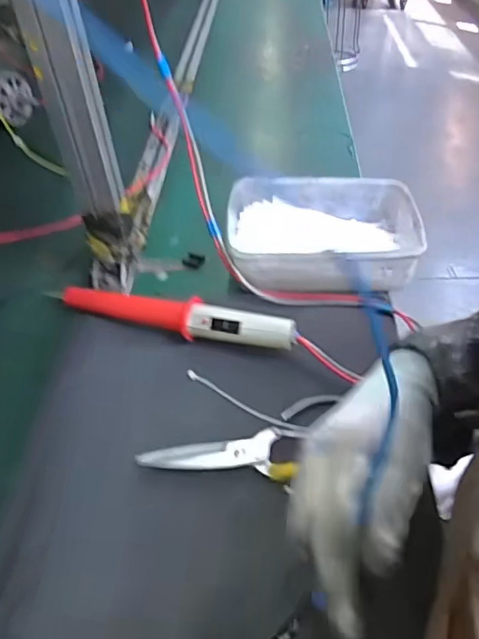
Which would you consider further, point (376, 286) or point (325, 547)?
point (376, 286)

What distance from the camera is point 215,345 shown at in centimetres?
54.8

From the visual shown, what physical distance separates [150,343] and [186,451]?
13.8 centimetres

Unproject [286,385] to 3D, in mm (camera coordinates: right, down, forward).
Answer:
(53, 59, 508)

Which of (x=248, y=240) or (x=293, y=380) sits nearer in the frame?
(x=293, y=380)

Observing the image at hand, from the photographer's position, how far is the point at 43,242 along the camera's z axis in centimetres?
69.0

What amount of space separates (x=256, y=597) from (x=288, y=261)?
1.023 feet

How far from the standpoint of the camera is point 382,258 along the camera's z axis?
1.798ft

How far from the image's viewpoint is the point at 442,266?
1.642 m

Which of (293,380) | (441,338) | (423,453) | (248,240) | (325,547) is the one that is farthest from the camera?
(248,240)

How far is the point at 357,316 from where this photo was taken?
57.9 centimetres

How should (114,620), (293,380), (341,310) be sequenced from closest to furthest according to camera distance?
1. (114,620)
2. (293,380)
3. (341,310)

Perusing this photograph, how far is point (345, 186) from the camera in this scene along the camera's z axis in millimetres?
651

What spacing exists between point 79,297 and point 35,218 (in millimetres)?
550

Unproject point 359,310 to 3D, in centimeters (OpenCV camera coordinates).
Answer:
(14.3, -1.3, 57.7)

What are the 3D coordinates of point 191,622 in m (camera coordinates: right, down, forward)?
(-0.024, 0.201, 0.384)

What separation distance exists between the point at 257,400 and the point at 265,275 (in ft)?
0.472

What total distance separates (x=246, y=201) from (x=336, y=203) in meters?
0.117

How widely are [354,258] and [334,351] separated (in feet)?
0.352

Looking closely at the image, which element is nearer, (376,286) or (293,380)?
(293,380)

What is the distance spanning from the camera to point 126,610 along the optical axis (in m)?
0.397

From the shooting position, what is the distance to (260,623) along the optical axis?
0.372 metres

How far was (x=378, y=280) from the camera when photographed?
1.900 feet
